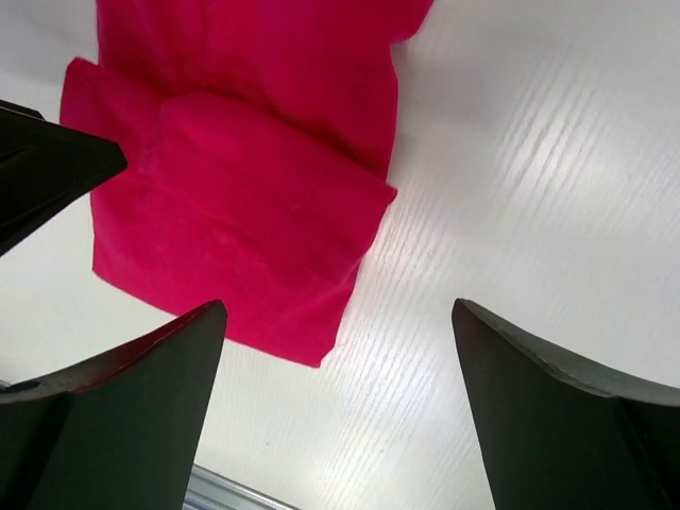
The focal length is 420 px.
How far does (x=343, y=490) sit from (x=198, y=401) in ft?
0.980

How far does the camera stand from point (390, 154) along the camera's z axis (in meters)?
0.214

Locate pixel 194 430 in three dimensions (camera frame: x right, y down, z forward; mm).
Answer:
(-43, 50, 121)

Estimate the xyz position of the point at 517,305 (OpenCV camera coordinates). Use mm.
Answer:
(107, 27, 249)

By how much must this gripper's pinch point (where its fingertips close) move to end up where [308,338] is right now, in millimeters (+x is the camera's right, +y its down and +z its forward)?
(-20, 34, 125)

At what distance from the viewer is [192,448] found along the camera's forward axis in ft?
0.391

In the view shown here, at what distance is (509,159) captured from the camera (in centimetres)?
21.5

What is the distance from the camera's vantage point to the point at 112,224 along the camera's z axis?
26.5 cm

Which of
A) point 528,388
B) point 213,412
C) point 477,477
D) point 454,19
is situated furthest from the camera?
point 213,412

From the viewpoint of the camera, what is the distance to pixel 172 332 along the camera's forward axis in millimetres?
110

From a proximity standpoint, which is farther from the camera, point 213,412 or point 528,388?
point 213,412

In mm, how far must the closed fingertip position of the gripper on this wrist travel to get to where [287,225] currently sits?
88

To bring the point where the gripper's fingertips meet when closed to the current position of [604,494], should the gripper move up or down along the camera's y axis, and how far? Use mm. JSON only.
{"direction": "down", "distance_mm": 21}

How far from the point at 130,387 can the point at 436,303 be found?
205 millimetres

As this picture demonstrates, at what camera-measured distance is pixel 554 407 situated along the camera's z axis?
8.0 centimetres

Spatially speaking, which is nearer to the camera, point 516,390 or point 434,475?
point 516,390

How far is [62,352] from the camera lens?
1.255 ft

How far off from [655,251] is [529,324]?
76 millimetres

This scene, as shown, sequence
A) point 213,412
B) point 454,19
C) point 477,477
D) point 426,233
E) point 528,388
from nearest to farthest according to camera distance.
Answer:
point 528,388 → point 454,19 → point 426,233 → point 477,477 → point 213,412

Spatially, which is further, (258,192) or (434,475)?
(434,475)

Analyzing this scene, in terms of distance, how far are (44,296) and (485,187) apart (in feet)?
1.199

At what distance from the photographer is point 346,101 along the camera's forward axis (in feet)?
0.685

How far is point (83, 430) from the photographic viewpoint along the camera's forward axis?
70 mm

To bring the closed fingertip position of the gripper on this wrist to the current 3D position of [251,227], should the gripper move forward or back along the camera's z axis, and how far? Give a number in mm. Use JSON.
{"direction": "forward", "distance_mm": 81}

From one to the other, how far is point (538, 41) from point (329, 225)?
13.2cm

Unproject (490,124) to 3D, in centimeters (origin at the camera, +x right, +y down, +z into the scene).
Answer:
(7.6, -6.9, 21.0)

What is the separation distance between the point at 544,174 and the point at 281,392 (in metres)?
0.246
